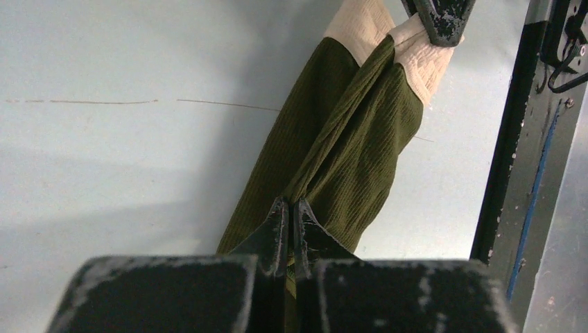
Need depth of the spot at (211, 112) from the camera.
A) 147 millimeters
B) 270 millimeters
A)
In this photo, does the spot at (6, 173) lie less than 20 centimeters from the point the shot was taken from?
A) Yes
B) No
A)
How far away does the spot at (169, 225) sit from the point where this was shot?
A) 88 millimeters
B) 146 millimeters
B)
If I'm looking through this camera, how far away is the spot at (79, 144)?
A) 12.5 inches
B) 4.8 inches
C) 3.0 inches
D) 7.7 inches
B)
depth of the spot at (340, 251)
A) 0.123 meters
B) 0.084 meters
B)
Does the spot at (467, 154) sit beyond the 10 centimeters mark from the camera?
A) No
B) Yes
B)
